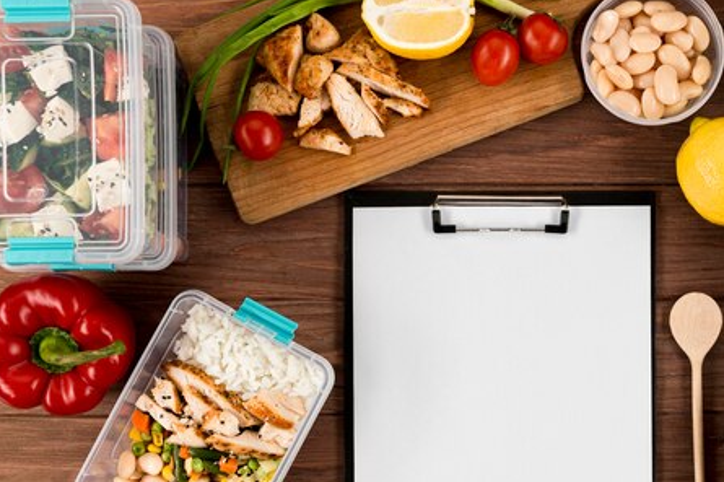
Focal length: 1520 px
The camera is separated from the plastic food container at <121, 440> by 104.5 centimeters.
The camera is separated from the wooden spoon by 107.6 centimeters.
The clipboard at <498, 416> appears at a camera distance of 108.5 centimeters.
